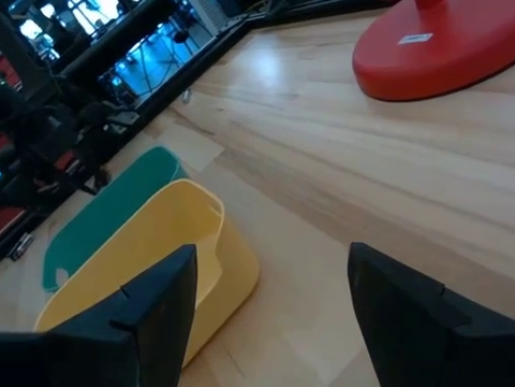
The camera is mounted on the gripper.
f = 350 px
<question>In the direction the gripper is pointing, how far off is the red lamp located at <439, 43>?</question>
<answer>7.1 inches</answer>
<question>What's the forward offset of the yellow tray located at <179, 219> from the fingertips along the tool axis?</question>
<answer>6.4 inches</answer>
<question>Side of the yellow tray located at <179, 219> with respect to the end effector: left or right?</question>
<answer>Left</answer>
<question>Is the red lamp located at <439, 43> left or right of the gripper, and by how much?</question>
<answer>Right by 5.4 inches</answer>
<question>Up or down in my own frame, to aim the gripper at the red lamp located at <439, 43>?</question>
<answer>Up</answer>
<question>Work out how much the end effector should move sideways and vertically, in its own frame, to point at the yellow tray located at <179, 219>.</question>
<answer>Left by 2.2 inches, then down by 2.5 inches</answer>
